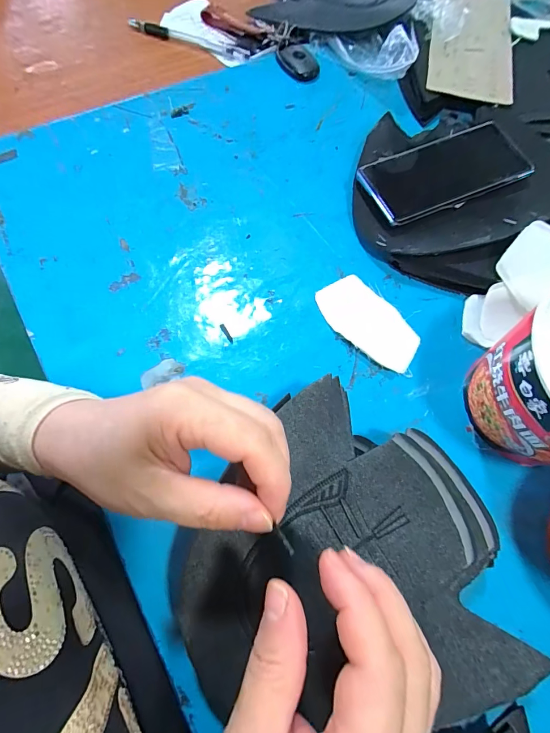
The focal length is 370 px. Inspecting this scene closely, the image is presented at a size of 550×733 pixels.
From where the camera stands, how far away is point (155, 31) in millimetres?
455

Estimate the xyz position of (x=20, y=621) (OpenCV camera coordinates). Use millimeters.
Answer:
(-108, 109, 150)

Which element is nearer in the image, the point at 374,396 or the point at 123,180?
the point at 374,396

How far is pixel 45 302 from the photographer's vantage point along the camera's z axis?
12.83 inches

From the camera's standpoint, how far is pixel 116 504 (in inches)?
6.40

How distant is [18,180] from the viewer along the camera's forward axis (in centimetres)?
37.1

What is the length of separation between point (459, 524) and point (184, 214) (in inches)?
13.91

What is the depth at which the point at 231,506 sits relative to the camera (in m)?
0.16

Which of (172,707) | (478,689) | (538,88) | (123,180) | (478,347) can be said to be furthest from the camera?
(538,88)

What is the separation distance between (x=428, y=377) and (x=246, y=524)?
22.2 cm

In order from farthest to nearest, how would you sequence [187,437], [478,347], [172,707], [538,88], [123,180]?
1. [538,88]
2. [123,180]
3. [478,347]
4. [172,707]
5. [187,437]

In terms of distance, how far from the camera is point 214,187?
380mm

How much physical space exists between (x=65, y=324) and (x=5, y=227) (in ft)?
0.40

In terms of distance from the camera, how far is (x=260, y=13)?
0.46 m

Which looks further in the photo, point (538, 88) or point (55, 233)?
point (538, 88)

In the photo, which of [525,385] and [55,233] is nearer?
[525,385]

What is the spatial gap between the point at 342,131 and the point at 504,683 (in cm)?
48.5

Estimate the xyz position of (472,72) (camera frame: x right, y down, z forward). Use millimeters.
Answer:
(211, -314, 414)

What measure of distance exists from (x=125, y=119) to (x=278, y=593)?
46.8 cm

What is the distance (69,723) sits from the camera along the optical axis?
0.453 ft

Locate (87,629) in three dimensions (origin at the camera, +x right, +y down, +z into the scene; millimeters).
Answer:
(-91, 129, 172)

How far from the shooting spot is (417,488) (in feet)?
0.80

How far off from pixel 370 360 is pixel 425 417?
0.214ft
